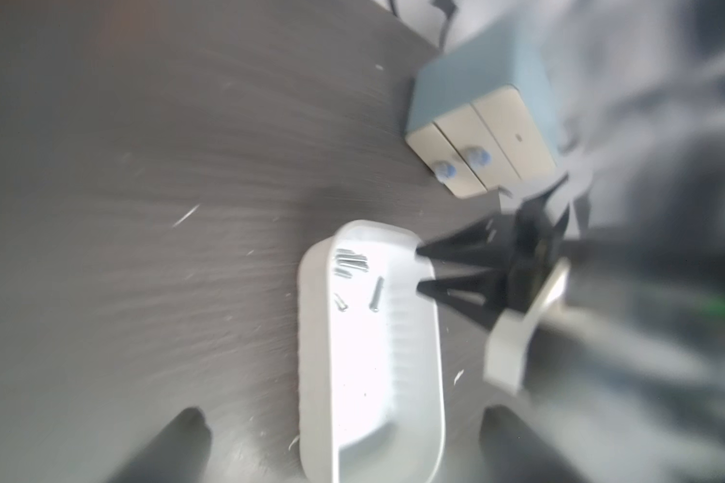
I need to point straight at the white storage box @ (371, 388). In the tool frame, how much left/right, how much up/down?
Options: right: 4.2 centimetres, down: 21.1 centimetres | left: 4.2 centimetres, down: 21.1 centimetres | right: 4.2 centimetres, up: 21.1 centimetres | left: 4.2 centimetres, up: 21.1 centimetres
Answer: right: 4.2 centimetres, down: 21.1 centimetres
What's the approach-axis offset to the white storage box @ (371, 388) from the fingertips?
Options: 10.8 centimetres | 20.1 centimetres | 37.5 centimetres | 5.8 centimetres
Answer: 20.1 centimetres
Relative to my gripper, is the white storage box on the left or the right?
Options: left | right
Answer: right
